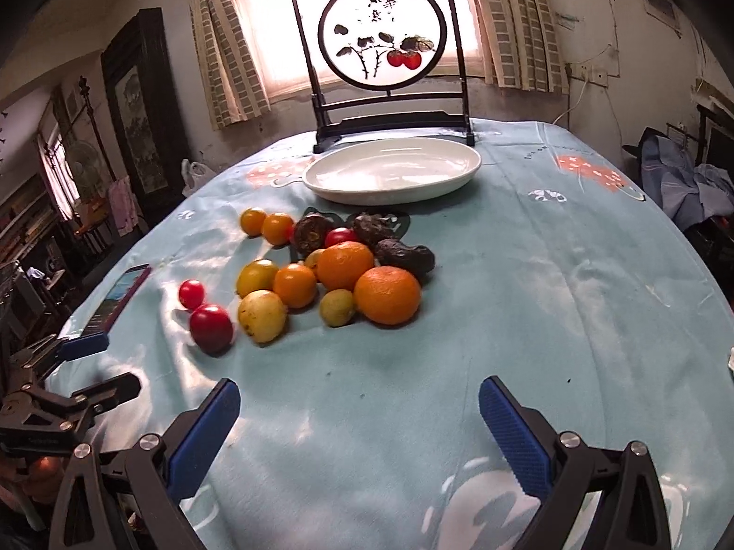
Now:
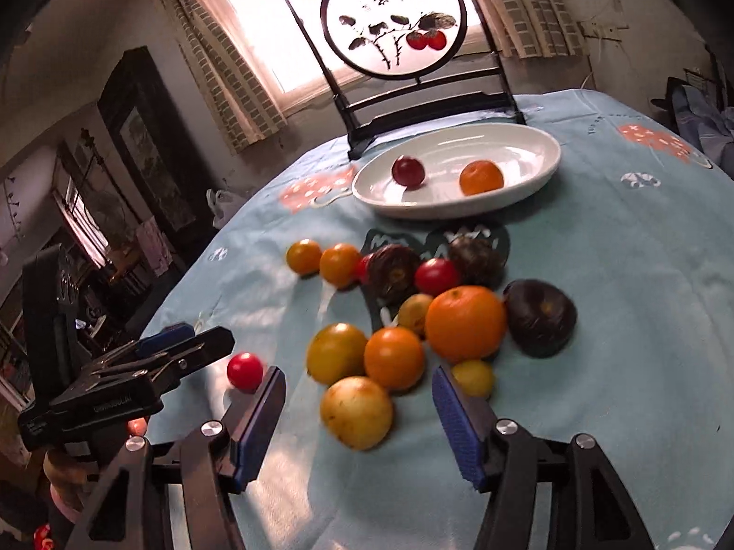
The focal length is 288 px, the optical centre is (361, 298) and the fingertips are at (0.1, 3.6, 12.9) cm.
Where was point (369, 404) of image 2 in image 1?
[269, 303]
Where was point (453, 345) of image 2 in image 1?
[332, 278]
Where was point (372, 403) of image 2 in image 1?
[271, 303]
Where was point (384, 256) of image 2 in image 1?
[306, 221]
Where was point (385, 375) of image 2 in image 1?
[285, 293]
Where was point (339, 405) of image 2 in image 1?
[249, 302]
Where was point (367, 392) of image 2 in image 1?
[270, 297]
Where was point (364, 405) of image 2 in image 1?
[265, 303]
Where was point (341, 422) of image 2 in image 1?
[248, 313]
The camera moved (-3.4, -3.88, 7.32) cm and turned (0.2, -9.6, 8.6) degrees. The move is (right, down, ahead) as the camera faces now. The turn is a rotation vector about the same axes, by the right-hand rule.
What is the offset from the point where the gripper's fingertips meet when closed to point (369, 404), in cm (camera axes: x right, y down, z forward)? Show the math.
Same point in image 1: (269, 303)
Lens distortion: small
With the camera's turn undone = (269, 303) rotated by (-0.2, 9.6, -8.6) degrees = (322, 313)
Shift in y = 313 − 404 = -91 px
Pixels from centre = 313 − 298 = 15 px
Depth = (focal length × move down − pixels from centre × move ahead) / shift = (288 × (-3.88) − 15 × 7.32) / (-91) = (-1117.44 − 109.8) / (-91) = -1227.24 / (-91) = 13.5 cm
Right of the camera ≈ 0.4 cm
Down from the camera ≈ 5.2 cm
From the fingertips = (right, down, depth) − fingertips = (0.4, 5.2, 13.5) − (0.1, 3.6, 12.9) = (0.3, 1.6, 0.6) cm
Between the fingers? maybe
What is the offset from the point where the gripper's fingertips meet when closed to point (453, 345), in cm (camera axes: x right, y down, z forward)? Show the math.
Same point in image 1: (332, 278)
Lens distortion: small
With the camera's turn undone = (332, 278) rotated by (-0.2, 9.6, -8.6) degrees = (378, 280)
Shift in x = 378 − 453 = -75 px
Pixels from centre = 378 − 361 = 17 px
Depth = (focal length × move right − pixels from centre × move ahead) / shift = (288 × (-3.4) − 17 × 7.32) / (-75) = (-979.2 − 124.44) / (-75) = -1103.64 / (-75) = 14.7 cm
Right of the camera ≈ 4.9 cm
Down from the camera ≈ 2.5 cm
From the fingertips = (right, down, depth) − fingertips = (4.9, 2.5, 14.7) − (0.1, 3.6, 12.9) = (4.8, -1.1, 1.8) cm
Between the fingers? no
